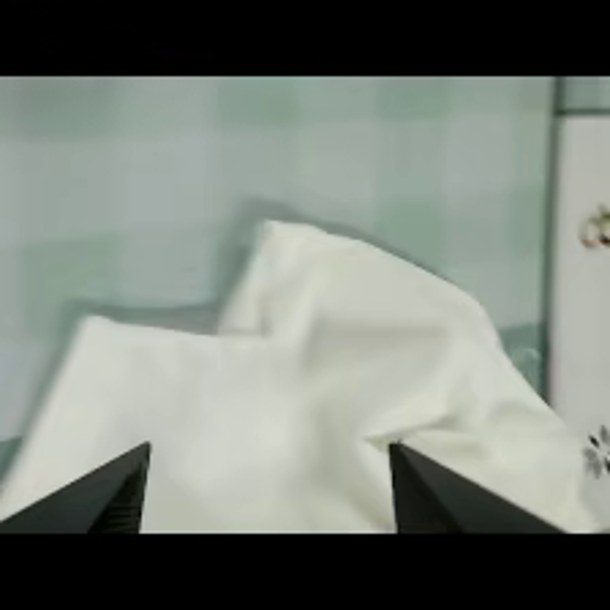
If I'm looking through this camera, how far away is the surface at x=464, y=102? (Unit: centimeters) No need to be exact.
Roughly 33 centimeters from the viewpoint.
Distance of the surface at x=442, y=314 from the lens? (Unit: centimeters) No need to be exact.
34 centimeters, roughly.
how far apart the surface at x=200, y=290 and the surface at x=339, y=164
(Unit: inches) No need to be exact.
It comes to 4 inches.
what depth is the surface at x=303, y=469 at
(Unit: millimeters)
Looks like 326 millimeters.
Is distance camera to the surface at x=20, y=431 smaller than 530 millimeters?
Yes.
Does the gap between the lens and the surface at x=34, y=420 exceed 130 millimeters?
Yes.
